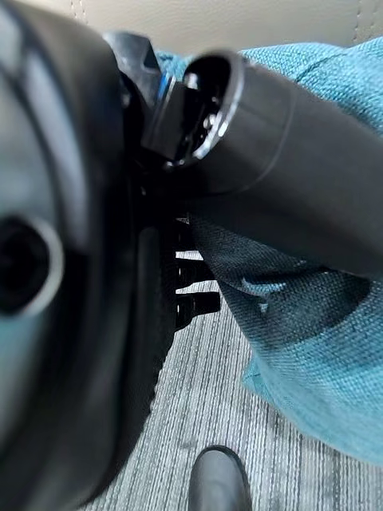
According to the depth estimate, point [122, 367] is 6.2cm from the camera.
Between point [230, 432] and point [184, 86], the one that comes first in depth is point [184, 86].
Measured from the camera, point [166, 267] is 9.0cm away.
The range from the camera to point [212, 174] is 6.2cm.
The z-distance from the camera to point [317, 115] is 6.5cm.
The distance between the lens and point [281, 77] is 6.4cm.
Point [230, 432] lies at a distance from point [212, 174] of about 49.5cm.
